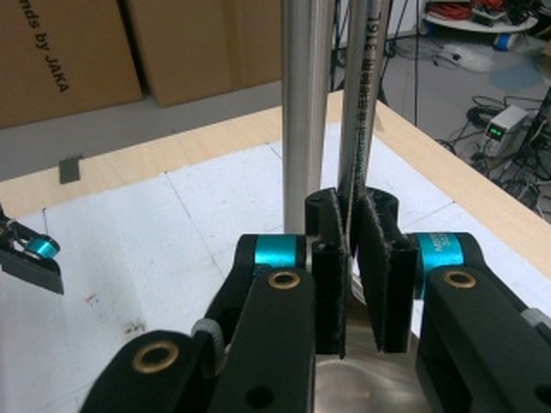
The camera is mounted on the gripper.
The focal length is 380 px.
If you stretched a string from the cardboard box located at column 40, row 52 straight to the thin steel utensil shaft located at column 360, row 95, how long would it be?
1.82 m
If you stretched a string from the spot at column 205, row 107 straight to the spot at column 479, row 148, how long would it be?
1.26 m
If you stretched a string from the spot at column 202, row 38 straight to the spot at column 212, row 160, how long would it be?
1.42 m
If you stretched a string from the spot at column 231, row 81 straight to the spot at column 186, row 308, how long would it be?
1.71 m
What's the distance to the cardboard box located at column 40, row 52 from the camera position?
1.54 m
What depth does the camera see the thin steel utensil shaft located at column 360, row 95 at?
0.09 m
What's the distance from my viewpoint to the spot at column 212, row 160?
0.45 m
